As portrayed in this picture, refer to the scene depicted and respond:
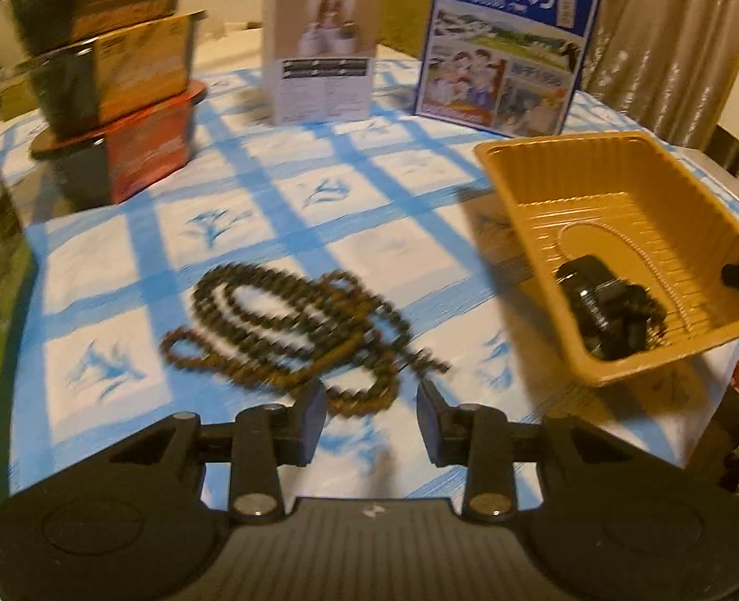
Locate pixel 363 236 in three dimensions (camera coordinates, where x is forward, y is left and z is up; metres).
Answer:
(0.329, 0.005, 0.053)

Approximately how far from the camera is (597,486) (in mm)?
59

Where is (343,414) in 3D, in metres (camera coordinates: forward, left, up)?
(0.215, 0.014, -0.063)

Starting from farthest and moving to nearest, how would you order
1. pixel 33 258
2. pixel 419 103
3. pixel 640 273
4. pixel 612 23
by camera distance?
1. pixel 612 23
2. pixel 419 103
3. pixel 640 273
4. pixel 33 258

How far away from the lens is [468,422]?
0.324ft

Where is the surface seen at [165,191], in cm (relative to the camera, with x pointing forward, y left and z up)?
(34.9, 20.1, 10.6)

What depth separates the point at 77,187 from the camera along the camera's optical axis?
0.30 meters

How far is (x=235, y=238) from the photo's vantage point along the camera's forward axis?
312mm

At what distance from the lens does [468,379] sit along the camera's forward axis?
0.24 m

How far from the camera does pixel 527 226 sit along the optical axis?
273 mm

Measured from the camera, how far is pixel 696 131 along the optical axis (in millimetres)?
1142

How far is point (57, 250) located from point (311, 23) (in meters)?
0.37

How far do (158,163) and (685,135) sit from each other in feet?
6.13

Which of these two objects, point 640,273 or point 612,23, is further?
point 612,23

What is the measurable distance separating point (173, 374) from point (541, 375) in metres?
0.23

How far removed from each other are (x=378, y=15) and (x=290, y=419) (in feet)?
1.60

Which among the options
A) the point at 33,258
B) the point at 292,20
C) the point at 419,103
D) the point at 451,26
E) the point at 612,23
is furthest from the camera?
the point at 612,23

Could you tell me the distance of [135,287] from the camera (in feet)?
0.86

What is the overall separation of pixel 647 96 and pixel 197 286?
1.96m

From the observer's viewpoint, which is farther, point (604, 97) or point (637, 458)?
point (604, 97)

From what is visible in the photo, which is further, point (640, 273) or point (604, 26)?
point (604, 26)

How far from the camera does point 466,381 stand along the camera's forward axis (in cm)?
23.8

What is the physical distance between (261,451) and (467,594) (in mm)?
52
